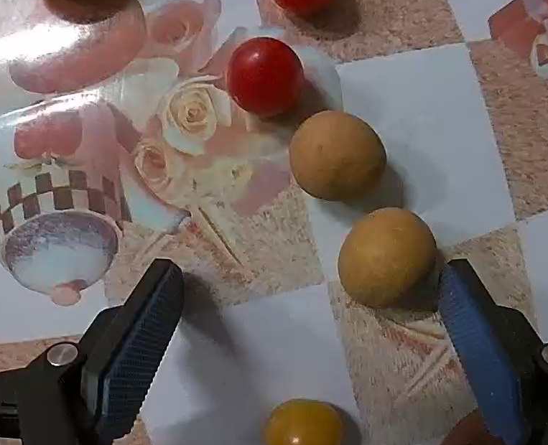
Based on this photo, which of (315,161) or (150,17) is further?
(150,17)

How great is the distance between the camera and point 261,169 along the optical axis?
13.0 centimetres

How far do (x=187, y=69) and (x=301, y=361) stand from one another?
9.5 cm

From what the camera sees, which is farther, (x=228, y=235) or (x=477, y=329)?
(x=228, y=235)

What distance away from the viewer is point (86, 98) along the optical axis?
13.0cm

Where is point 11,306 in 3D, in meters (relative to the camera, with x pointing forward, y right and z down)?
(0.128, -0.087, 0.031)

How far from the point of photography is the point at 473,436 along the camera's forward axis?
5.02 inches

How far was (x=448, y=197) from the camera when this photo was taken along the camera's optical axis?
0.130m

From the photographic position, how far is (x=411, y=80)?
131 millimetres

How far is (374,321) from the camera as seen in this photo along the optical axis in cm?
12.9

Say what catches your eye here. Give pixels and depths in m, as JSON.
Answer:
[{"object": "teacup", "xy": [47, 225], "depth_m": 0.129}]

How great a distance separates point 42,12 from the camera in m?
0.130

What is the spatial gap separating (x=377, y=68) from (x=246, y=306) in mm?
83

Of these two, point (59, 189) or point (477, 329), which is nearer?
point (477, 329)

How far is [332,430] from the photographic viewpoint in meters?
0.113

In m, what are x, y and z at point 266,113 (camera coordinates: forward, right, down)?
(0.119, -0.002, -0.030)

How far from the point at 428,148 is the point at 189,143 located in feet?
0.240
